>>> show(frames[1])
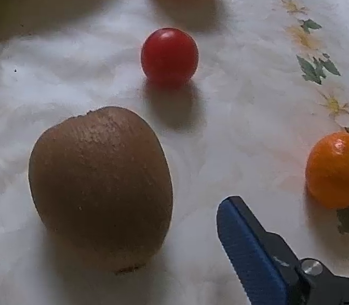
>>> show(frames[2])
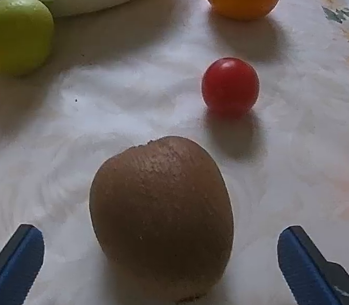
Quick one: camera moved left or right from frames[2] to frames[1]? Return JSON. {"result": "right"}
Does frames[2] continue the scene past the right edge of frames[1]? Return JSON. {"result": "no"}
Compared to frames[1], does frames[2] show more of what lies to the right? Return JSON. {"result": "no"}
